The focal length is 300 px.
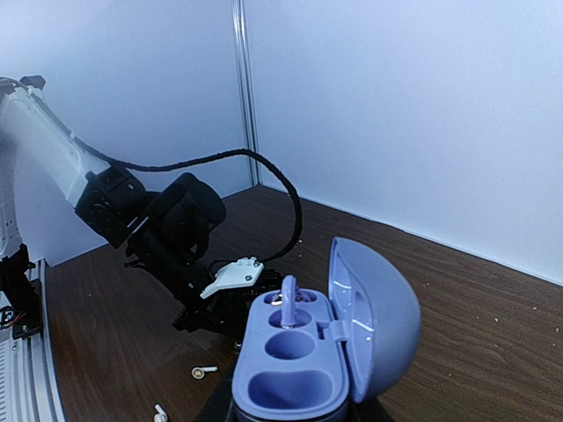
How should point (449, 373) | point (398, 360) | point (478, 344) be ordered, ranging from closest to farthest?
point (398, 360), point (449, 373), point (478, 344)

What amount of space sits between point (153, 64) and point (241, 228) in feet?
1.657

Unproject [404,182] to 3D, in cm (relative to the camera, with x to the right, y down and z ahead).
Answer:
(26.2, -5.9, 62.2)

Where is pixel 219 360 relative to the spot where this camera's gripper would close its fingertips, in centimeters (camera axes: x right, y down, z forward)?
(-9.0, 14.7, 26.2)

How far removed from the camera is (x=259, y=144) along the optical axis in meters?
0.964

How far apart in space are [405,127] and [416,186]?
0.428ft

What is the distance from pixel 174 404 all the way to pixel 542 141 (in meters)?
0.686

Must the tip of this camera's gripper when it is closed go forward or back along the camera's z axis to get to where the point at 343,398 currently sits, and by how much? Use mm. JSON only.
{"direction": "back", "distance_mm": 38}

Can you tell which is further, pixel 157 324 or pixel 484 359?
pixel 157 324

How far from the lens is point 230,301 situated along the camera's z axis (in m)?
0.342

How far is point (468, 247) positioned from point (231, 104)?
30.66 inches

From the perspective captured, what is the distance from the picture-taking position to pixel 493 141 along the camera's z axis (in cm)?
44.8

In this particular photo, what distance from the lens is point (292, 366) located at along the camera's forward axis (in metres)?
0.063

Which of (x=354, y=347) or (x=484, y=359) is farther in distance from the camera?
(x=484, y=359)

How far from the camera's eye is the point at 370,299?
0.064 metres

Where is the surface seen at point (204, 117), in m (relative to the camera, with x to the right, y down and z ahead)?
(-0.244, -0.275, 0.846)

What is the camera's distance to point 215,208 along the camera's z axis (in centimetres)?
32.4

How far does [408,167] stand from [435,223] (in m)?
0.136

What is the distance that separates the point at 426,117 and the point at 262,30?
21.64 inches

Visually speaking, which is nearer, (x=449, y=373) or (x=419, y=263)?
(x=449, y=373)

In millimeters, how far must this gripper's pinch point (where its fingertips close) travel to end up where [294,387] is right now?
33

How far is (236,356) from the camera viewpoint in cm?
36.2

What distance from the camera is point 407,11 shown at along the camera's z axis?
1.560 feet

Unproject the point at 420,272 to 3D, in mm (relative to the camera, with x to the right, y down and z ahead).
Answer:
(240, 114, 488)

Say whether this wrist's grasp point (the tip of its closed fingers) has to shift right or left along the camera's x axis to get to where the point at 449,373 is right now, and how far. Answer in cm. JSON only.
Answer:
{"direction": "right", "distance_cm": 20.3}

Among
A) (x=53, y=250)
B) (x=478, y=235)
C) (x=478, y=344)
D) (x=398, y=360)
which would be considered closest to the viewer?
(x=398, y=360)

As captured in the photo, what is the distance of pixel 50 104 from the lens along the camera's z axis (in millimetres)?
531
